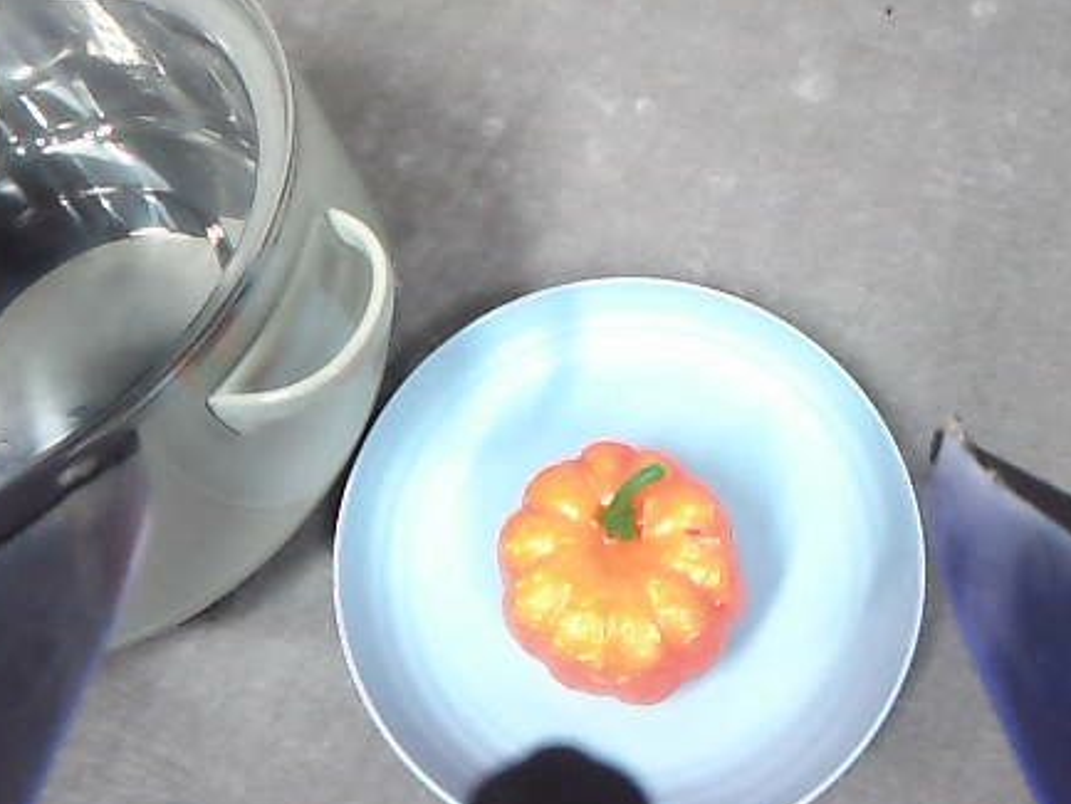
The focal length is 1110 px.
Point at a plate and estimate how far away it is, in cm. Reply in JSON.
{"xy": [797, 471], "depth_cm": 40.4}
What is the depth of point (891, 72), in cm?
49.7
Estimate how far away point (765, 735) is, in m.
0.36
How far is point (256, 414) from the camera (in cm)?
32.4
